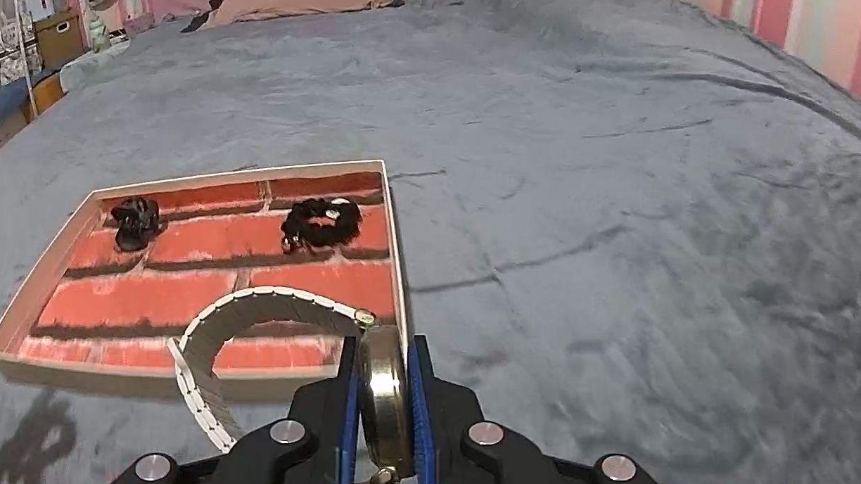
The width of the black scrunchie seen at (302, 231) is 7.0 cm.
